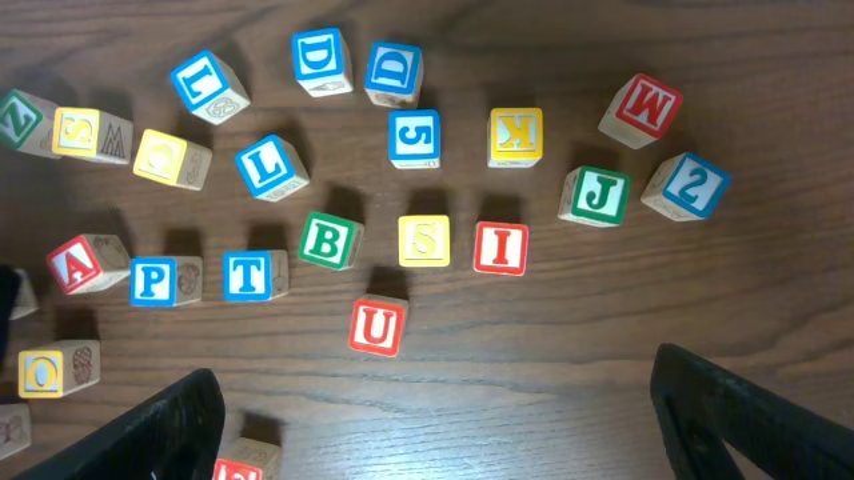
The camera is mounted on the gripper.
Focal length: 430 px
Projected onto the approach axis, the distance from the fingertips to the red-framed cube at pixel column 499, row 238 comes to 16.0 cm.
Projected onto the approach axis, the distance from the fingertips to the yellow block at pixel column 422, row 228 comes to 16.5 cm.
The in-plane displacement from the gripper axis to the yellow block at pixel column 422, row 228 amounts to 0.1 cm left and 3.1 cm down.
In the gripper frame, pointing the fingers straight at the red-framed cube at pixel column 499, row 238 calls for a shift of 4.4 cm right and 3.5 cm down.
